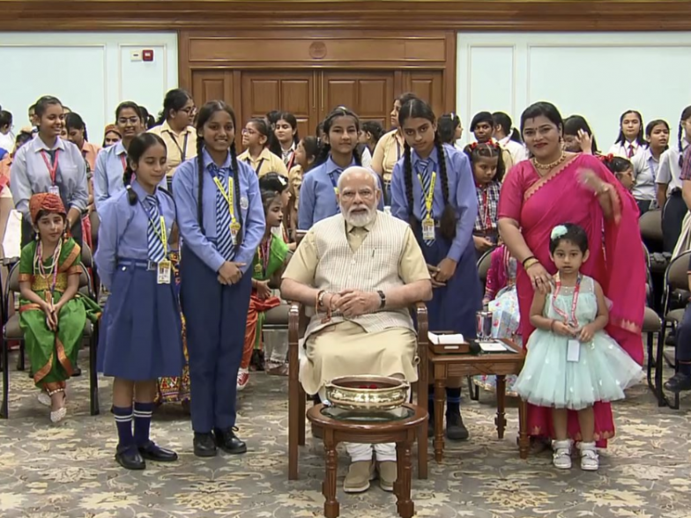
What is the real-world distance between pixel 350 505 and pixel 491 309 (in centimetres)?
193

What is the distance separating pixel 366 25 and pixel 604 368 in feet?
25.0

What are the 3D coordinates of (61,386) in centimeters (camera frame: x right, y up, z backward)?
(-146, -65, -488)

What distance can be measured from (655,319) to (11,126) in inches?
281

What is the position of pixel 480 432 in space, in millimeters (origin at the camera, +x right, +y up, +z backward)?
(661, -846, -4617)

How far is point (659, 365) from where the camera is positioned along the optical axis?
205 inches

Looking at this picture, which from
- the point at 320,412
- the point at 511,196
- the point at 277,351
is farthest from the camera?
the point at 277,351

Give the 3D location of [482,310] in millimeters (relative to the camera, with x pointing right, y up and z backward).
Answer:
(751, -282, -5175)

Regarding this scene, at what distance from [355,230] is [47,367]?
188 centimetres

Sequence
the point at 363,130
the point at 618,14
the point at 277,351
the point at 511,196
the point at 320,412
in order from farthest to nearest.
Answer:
the point at 618,14
the point at 363,130
the point at 277,351
the point at 511,196
the point at 320,412

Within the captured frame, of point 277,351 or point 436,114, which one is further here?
point 436,114

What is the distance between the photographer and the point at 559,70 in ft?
35.9

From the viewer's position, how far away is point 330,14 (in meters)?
10.8

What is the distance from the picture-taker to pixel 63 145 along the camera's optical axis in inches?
246

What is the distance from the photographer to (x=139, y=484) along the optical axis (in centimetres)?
384

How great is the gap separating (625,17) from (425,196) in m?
7.34

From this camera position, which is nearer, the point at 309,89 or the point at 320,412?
the point at 320,412

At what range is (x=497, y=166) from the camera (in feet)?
19.5

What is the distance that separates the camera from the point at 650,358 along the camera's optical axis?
5518mm

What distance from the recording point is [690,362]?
514cm

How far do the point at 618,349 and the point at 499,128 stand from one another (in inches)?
205

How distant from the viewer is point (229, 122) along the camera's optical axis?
410 centimetres

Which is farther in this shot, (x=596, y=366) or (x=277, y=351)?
(x=277, y=351)
